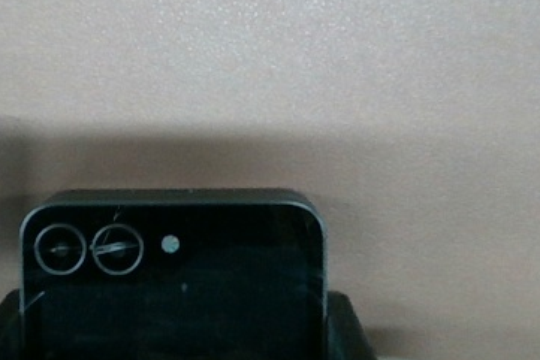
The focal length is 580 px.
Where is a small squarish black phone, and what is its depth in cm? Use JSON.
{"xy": [174, 306], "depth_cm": 13.1}
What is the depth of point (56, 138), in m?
0.147
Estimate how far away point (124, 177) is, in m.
0.147
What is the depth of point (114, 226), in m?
0.130
